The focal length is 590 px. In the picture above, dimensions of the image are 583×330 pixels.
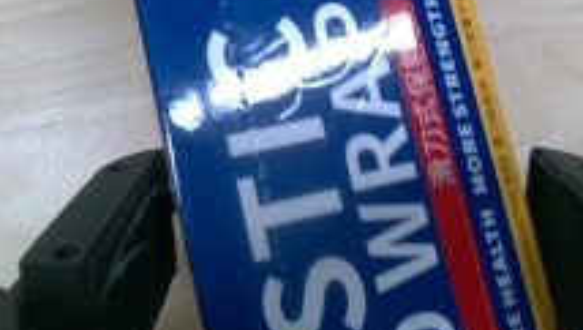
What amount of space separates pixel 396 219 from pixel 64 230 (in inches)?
1.72

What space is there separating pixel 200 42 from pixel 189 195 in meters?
0.021

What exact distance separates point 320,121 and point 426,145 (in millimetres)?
16

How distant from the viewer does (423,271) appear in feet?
0.269

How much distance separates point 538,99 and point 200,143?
4.15 inches

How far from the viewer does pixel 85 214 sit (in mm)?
78

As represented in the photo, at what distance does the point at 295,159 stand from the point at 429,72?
2.3cm

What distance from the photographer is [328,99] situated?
0.082 meters

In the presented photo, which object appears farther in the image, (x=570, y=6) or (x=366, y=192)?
(x=570, y=6)

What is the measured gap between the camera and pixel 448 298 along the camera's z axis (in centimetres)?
8.2

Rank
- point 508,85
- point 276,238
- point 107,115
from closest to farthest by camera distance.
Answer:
point 276,238 < point 107,115 < point 508,85

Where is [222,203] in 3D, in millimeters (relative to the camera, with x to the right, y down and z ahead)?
(-9, 5, 80)

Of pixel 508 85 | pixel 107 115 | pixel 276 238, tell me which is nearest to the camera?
pixel 276 238

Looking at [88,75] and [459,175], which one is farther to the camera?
[88,75]

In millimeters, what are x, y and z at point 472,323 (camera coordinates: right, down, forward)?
(25, 22, 82)

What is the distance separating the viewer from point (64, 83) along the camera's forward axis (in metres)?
0.130

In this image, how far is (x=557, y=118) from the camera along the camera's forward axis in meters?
0.152

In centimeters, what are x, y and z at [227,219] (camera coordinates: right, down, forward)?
(-0.9, 0.7, 8.0)

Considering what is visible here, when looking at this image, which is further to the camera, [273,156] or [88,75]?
[88,75]

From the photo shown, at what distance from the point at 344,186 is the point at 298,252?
0.011 metres

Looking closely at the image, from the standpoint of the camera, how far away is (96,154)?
5.09 inches

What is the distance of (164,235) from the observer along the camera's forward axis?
0.090 metres

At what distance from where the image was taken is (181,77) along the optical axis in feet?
0.264
